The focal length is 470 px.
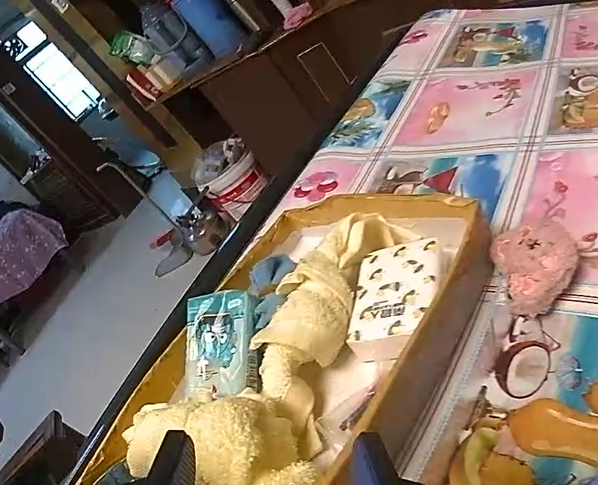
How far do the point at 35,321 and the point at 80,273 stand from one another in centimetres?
58.2

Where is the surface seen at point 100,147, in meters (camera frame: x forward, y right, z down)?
(3.608, -1.630, -0.846)

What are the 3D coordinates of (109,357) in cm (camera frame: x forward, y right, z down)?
(220.5, -98.0, 57.0)

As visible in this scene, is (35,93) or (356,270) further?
(35,93)

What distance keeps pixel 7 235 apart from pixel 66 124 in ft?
3.321

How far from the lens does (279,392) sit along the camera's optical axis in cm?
25.0

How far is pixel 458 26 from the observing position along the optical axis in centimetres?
54.8

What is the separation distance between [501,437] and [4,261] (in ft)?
12.328

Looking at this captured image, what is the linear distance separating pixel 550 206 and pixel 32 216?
3791 mm

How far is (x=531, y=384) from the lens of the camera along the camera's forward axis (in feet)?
0.656

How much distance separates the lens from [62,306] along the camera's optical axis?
3.223 metres

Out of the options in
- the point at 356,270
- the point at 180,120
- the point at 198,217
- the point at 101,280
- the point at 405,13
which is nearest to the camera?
the point at 356,270

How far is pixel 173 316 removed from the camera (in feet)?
1.435

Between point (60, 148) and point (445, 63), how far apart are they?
3.590 metres

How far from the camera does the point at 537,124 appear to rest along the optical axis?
342mm

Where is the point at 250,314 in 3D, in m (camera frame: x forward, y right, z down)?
(0.307, -0.032, 0.048)

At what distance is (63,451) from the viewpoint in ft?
0.583

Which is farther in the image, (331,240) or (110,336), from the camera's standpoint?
(110,336)

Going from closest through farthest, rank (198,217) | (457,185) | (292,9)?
(457,185) → (292,9) → (198,217)

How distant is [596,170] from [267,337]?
0.248 meters

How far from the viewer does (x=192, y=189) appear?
2531 millimetres

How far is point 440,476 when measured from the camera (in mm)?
192

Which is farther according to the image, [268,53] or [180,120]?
[180,120]
